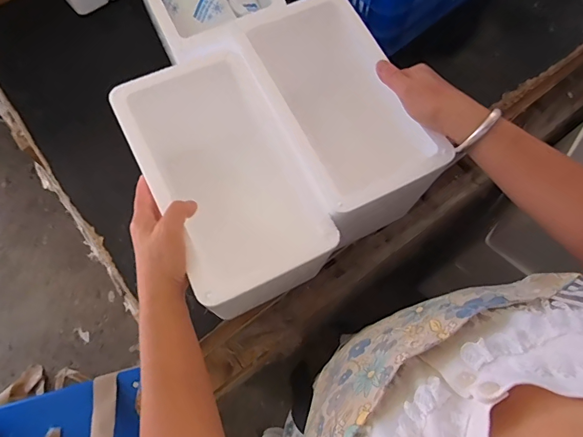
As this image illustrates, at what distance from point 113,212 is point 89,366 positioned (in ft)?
3.014

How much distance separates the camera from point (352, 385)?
0.318m

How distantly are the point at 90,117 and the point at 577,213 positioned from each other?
0.709 m

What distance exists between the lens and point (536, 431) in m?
0.220

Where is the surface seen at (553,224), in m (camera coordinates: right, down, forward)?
(0.271, 0.007, 0.420)

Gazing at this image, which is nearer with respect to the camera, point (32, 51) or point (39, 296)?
point (32, 51)

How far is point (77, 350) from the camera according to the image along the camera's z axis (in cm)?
131.1

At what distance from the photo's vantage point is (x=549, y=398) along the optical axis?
0.746 feet

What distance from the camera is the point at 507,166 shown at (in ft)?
1.404

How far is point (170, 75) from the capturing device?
496 mm

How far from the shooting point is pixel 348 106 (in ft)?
1.969

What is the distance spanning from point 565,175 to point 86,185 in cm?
63.4

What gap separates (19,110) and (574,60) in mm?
979

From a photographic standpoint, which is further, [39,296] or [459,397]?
[39,296]

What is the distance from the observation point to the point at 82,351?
4.302 feet

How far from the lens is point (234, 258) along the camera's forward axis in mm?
566

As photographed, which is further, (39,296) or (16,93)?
(39,296)

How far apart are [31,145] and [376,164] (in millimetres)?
580

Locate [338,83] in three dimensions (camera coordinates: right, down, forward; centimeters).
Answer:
(6.8, -19.5, 58.5)

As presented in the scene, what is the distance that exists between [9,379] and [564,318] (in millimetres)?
1504

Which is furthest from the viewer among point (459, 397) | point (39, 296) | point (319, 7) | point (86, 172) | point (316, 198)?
point (39, 296)

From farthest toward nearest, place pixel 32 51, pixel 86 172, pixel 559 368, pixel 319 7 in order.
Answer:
1. pixel 32 51
2. pixel 86 172
3. pixel 319 7
4. pixel 559 368

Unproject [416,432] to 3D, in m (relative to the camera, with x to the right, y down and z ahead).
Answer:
(0.079, 0.135, 0.257)
